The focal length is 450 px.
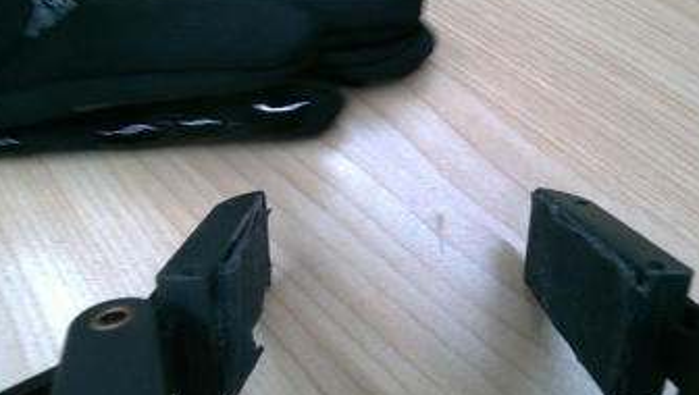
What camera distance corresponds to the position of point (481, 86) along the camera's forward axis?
133 millimetres

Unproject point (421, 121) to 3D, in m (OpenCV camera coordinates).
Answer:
(0.021, -0.022, 0.128)

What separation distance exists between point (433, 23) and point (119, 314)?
12.4cm

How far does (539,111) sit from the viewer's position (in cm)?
12.8

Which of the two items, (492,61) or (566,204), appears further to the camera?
(492,61)

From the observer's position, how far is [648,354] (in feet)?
0.211

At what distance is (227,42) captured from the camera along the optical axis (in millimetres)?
123

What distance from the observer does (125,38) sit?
0.120 meters

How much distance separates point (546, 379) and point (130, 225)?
0.106 m

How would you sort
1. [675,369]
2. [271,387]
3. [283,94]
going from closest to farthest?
1. [675,369]
2. [271,387]
3. [283,94]

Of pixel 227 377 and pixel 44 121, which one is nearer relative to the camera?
pixel 227 377

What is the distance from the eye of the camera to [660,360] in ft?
0.212

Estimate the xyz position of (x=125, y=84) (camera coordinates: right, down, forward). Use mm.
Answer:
(-59, -30, 119)

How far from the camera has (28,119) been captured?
12.0cm

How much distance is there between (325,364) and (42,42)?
111mm

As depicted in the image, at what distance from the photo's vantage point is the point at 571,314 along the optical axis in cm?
7.7

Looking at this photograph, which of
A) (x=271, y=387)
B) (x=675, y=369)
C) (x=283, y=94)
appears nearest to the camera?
(x=675, y=369)

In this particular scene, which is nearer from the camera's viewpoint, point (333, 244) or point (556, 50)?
point (333, 244)

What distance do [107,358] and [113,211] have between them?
0.238 feet

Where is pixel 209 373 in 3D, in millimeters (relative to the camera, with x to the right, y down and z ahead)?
(-21, 26, 67)

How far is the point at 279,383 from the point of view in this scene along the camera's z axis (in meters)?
0.099

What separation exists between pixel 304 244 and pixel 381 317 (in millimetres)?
26

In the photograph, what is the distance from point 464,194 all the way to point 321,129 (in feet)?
0.142
